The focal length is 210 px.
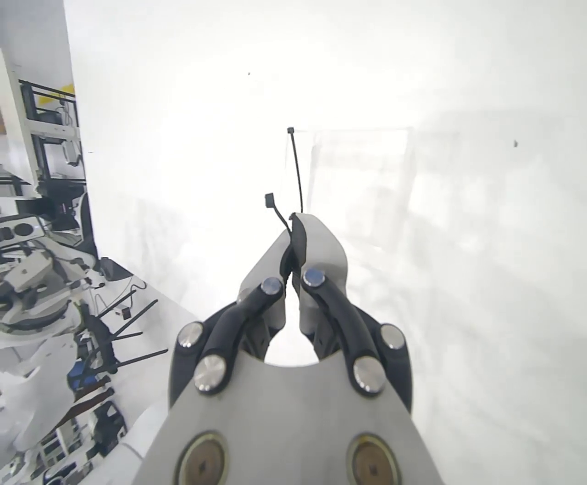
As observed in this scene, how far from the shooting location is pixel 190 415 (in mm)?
50

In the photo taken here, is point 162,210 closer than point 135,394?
Yes

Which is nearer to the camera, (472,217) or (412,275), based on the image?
(472,217)

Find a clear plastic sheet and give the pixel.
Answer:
(363, 178)

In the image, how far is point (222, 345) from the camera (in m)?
0.06

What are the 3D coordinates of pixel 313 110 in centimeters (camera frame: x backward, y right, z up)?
(-19.7, 0.5, 11.2)

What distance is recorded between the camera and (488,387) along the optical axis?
0.16 meters

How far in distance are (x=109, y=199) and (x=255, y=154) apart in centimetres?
45.0

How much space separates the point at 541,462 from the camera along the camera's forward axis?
0.472 ft

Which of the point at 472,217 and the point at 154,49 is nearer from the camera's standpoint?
the point at 472,217

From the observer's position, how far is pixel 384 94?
16.4cm

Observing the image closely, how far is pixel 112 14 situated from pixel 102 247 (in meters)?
0.51

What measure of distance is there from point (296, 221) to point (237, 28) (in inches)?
9.58

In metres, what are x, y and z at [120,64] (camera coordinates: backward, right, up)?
(-0.345, -0.318, 0.275)

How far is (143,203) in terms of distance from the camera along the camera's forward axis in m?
0.40

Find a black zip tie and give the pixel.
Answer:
(271, 204)

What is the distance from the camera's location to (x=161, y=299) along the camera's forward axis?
174.4 centimetres

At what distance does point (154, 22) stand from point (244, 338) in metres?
0.43

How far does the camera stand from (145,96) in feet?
1.07
